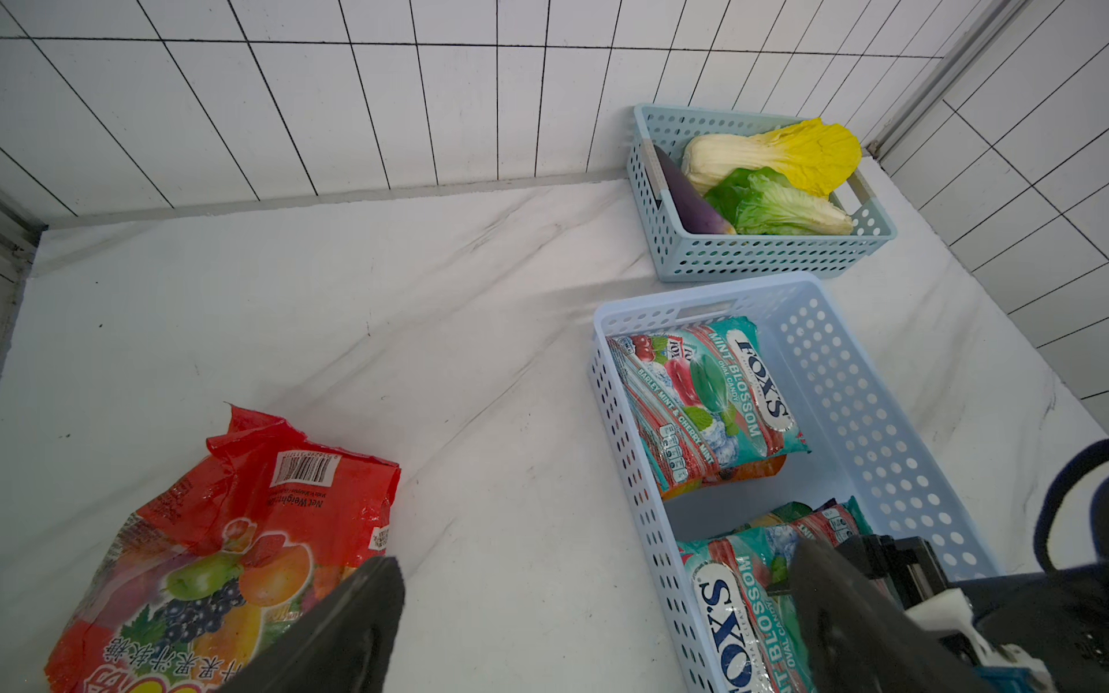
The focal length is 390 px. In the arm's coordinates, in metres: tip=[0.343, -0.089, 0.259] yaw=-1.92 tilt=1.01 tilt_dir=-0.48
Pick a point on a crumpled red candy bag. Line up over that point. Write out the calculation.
Crumpled red candy bag: pixel (240, 527)
Spot straight below the gripper: (511, 583)
Error right in the picture ≈ -0.178 m
Error up in the picture ≈ 0.028 m
Picture right, in the arm's axes = (cos(yaw), sin(yaw)) = (cos(-1.92), sin(-1.92)) = (-0.342, -0.940)
Picture up, in the arm's axes = (-sin(yaw), cos(yaw)) = (0.940, -0.342)
Move = error right × picture right + error up × picture up = -0.178 × (-0.342, -0.940) + 0.028 × (0.940, -0.342) = (0.087, 0.158) m
Goal = tip + move = (0.343, -0.089) + (0.087, 0.158) = (0.430, 0.069) m
Distance to move = √(0.087² + 0.158²) = 0.180 m
Already lined up (within 0.02 m)? 0.180 ≥ 0.02, so no
